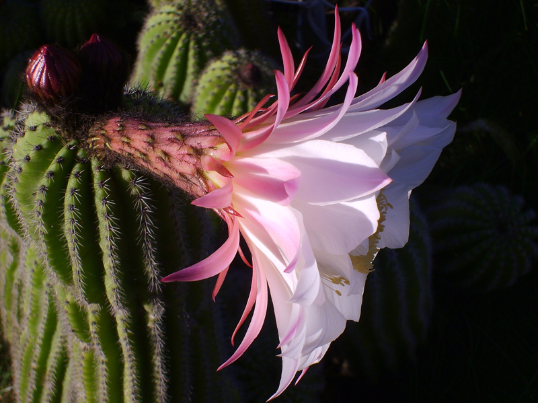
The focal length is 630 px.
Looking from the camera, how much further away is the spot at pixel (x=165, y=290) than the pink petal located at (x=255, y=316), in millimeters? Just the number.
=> 73
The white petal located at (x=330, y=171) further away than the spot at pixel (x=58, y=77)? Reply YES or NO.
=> NO.
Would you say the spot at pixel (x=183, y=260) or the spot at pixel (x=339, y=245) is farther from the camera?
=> spot at pixel (x=183, y=260)
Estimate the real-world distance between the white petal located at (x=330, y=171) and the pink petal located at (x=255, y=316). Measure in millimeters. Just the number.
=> 80
